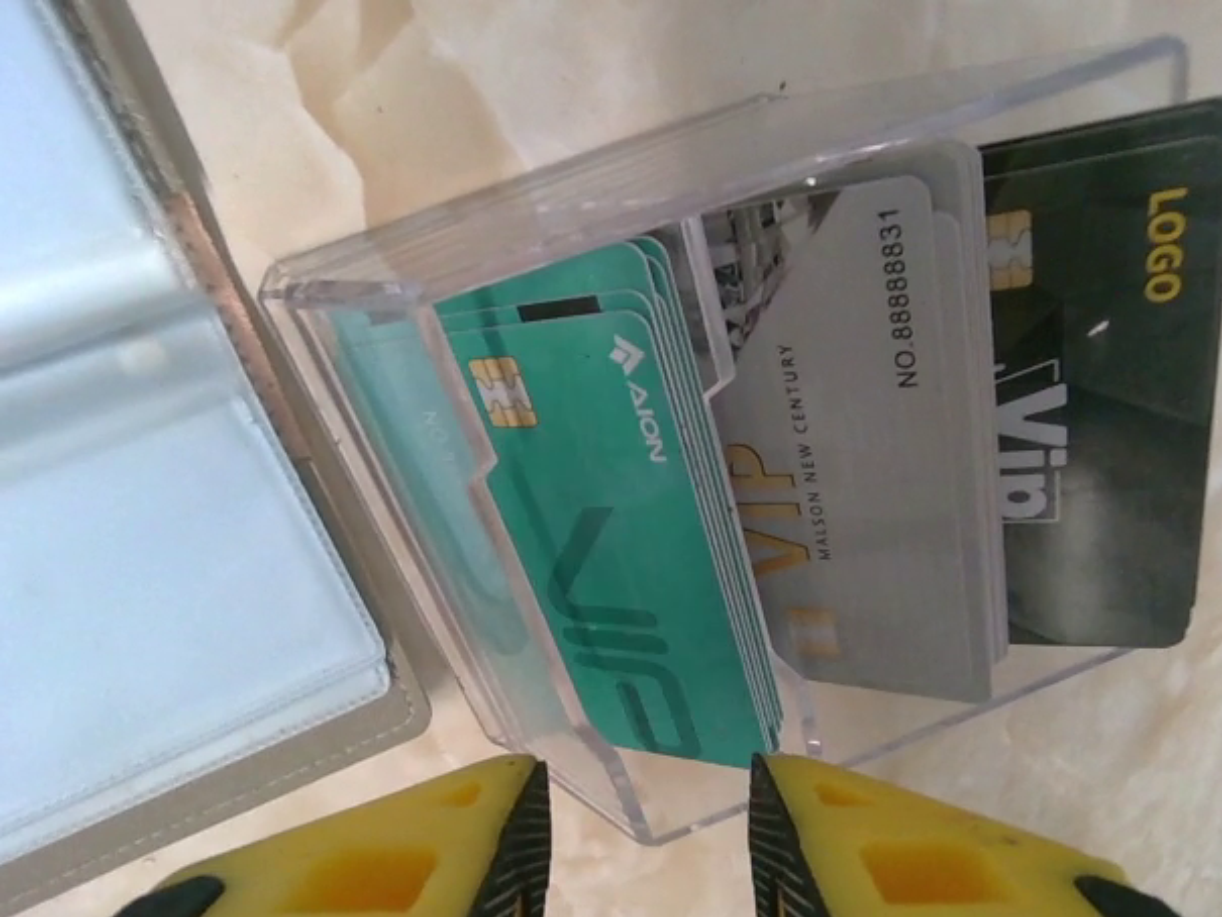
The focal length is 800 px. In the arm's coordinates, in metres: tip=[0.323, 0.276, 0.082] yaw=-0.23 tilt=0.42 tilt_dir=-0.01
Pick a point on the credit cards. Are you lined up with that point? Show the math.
Credit cards: at (606, 528)
Spot straight below the gripper: (549, 633)
Error right in the image ≈ 0.007 m
Error up in the image ≈ 0.021 m
Image right, in the arm's axes = (cos(yaw), sin(yaw)) = (cos(-0.23), sin(-0.23)) = (0.974, -0.228)
Image up, in the arm's axes = (-sin(yaw), cos(yaw)) = (0.228, 0.974)
Move = error right · image right + error up · image up = 0.007 · (0.974, -0.228) + 0.021 · (0.228, 0.974) = (0.012, 0.019) m
New position = tip + move = (0.323, 0.276) + (0.012, 0.019) = (0.335, 0.295) m
Distance to move = √(0.012² + 0.019²) = 0.022 m
Lined up (within 0.02 m)? 0.022 ≥ 0.02, so no
